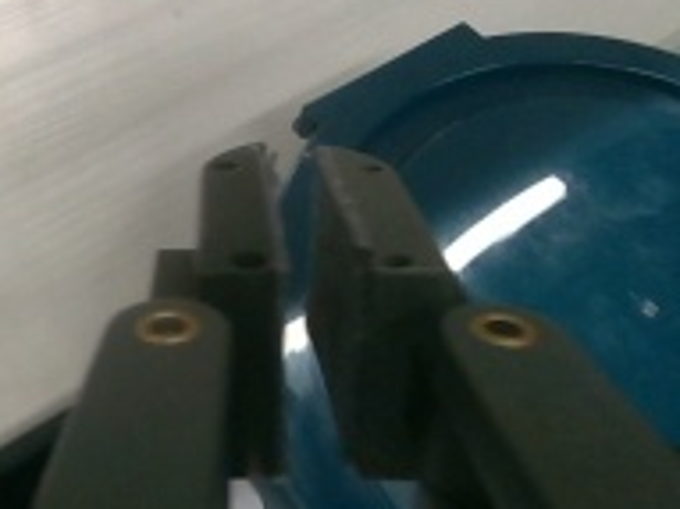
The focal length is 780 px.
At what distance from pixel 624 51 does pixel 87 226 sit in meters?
0.14

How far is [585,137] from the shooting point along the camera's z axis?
0.18 m

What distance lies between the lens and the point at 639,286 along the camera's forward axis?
0.16 meters

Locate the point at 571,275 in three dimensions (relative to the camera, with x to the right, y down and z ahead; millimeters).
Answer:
(44, 4, 158)

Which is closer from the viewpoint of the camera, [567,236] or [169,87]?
[567,236]

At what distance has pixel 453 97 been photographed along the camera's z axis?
179mm

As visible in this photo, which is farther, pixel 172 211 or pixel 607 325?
pixel 172 211

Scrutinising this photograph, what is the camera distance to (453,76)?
179 millimetres

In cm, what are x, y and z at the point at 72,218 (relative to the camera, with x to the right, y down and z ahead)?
(-7.5, -1.0, 20.9)

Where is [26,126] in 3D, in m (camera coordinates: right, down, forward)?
(-0.094, -0.039, 0.222)

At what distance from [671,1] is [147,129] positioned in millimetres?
193

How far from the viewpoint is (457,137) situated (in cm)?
17.4

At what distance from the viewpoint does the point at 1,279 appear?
0.20 m

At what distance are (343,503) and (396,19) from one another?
0.611 feet

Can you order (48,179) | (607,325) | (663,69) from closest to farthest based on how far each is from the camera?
(607,325) < (663,69) < (48,179)

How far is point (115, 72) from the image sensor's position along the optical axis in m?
0.24

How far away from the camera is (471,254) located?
158 mm

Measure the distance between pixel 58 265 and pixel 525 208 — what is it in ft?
0.39

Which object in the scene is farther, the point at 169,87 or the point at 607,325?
the point at 169,87

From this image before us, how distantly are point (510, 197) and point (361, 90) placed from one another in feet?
0.13

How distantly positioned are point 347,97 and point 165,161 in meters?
0.07

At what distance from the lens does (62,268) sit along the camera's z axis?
0.662 feet

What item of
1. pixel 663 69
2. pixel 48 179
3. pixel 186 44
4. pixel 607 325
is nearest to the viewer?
pixel 607 325
